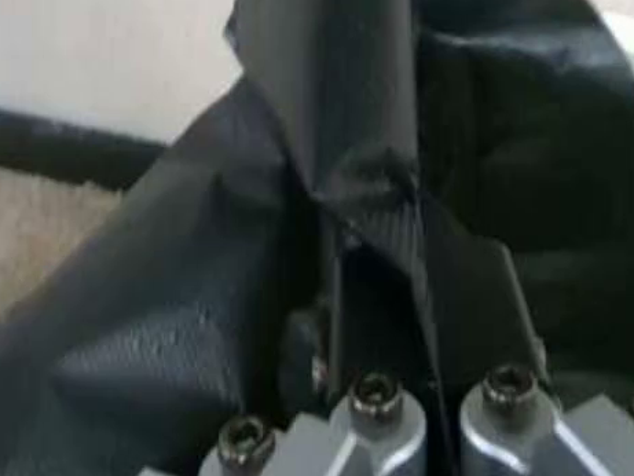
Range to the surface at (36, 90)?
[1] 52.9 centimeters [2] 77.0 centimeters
1
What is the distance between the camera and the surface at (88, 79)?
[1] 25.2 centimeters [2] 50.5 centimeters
2
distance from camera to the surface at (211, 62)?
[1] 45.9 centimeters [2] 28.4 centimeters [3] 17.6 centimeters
1
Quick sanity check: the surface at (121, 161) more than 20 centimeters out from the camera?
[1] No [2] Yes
2
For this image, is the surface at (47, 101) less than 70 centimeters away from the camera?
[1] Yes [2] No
1
